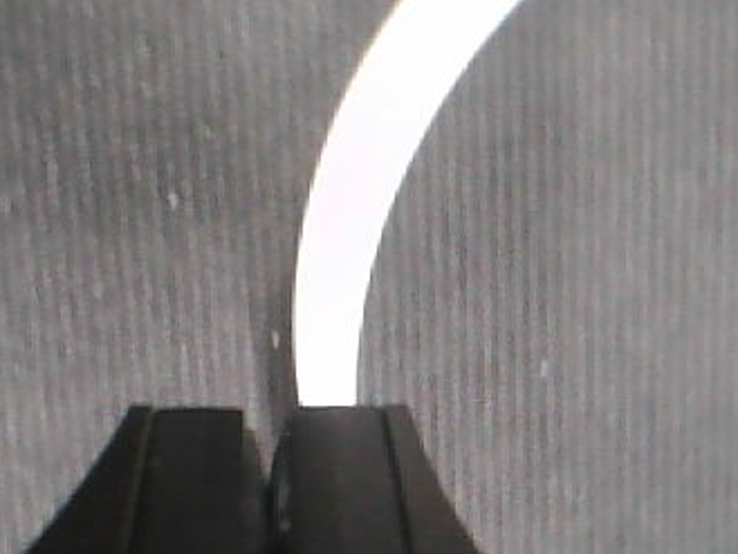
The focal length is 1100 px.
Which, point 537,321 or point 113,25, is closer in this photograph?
point 113,25

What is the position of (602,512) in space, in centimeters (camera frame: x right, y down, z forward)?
(3.5, 3.6, 17.9)

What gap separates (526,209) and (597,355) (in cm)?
2.5

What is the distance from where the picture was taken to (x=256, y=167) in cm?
15.6

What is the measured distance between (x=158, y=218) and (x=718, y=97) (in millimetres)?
82

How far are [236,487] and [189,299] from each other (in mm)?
68

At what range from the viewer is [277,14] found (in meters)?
0.15

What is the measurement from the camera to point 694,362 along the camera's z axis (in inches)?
6.88

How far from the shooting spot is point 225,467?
9.8 cm

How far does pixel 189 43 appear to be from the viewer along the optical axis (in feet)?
0.49

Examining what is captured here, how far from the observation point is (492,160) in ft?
0.53

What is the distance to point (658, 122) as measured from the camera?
16.3 cm

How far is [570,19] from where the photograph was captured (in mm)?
157

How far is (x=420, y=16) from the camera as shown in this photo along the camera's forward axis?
15.1 cm

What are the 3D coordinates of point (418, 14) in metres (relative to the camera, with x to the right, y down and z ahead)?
(0.007, -0.036, 0.151)

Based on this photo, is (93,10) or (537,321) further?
(537,321)

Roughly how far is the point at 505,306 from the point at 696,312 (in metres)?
0.03

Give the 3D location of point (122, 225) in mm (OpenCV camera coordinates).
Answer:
(-35, -7, 155)

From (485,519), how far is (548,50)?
2.82 inches

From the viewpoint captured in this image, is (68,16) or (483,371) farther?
(483,371)

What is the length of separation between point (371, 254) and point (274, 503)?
69 millimetres
